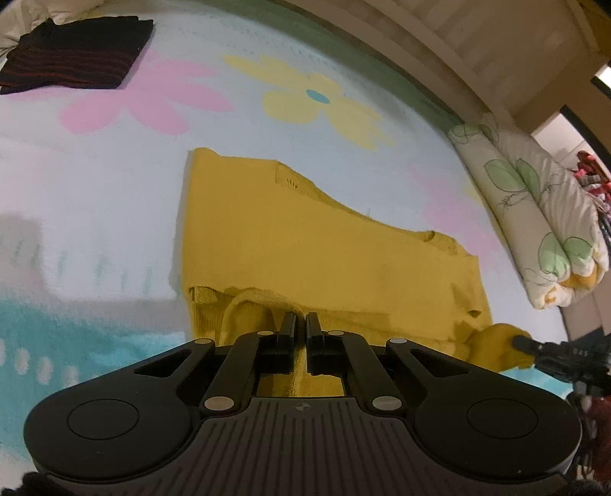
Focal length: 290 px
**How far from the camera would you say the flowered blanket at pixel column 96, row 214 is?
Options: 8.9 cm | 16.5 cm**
16.5 cm

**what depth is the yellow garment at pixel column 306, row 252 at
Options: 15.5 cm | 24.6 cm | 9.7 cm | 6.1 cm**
24.6 cm

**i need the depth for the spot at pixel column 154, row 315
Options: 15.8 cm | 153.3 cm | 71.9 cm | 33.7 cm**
15.8 cm

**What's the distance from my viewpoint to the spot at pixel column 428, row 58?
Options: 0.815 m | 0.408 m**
0.815 m

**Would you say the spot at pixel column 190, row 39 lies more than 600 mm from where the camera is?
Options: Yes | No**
No

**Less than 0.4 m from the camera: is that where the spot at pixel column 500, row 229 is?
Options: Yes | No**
No

